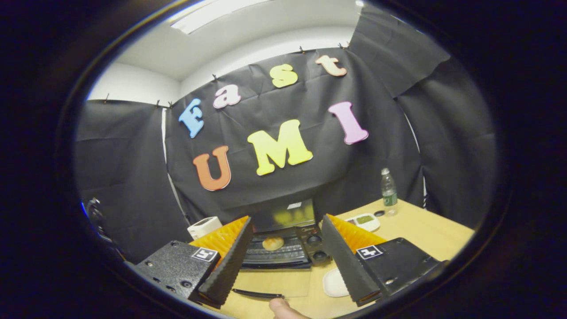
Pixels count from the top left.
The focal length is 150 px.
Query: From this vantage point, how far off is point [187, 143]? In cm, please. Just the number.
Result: 94.8
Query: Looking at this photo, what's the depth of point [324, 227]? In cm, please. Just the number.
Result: 14.1
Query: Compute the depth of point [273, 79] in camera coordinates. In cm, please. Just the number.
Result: 88.5
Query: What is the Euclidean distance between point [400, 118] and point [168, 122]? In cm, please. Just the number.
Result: 192.6
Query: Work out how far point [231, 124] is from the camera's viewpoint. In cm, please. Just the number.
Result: 91.1
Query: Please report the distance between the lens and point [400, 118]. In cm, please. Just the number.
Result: 67.8
